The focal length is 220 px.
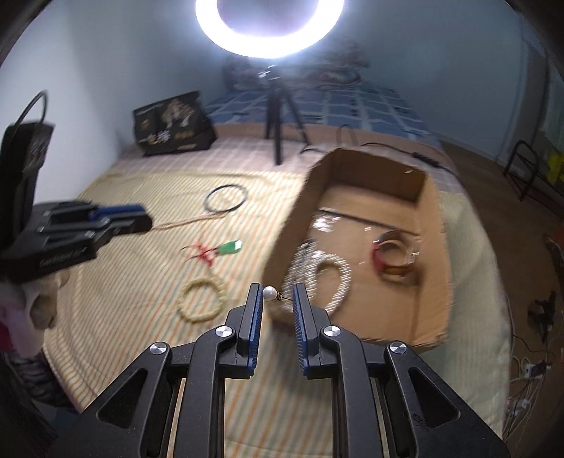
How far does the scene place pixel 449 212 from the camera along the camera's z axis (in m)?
0.283

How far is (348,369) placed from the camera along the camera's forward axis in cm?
5.7

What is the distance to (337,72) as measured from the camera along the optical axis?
2.727 feet

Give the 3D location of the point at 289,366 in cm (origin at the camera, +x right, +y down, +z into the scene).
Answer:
(1.2, 12.8, 18.1)

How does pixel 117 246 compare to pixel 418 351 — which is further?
pixel 117 246

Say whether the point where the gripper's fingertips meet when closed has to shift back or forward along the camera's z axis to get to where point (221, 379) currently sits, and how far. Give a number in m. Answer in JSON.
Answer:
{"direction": "back", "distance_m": 0.069}

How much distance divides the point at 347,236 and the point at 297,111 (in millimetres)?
301

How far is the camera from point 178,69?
660 millimetres

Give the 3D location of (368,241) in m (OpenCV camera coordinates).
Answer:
(0.117, 0.010, 0.263)

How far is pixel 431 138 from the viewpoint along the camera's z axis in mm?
527

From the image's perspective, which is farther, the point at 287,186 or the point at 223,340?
the point at 287,186

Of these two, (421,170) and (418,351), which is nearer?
(418,351)

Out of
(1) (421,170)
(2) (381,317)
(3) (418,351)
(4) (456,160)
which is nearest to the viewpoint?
(3) (418,351)

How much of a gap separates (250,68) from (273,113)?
837 mm

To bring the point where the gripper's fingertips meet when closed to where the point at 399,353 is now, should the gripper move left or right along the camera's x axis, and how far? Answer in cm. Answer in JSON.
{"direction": "right", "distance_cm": 4.3}

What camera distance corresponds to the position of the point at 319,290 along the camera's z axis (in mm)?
224

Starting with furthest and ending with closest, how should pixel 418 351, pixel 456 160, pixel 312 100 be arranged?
1. pixel 456 160
2. pixel 312 100
3. pixel 418 351

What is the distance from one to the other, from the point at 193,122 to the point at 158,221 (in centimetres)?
27.2

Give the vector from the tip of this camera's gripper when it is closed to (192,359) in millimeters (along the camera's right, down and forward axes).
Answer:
(-30, 6, -68)

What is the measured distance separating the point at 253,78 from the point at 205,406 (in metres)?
1.264

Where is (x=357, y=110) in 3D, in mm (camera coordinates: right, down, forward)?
(306, -471, 690)

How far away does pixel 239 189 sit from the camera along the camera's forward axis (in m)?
0.361

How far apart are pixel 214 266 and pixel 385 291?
0.207m

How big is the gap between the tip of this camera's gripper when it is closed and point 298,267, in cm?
11.0

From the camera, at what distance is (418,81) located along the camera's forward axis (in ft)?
3.298

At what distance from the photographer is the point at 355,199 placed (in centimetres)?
31.4
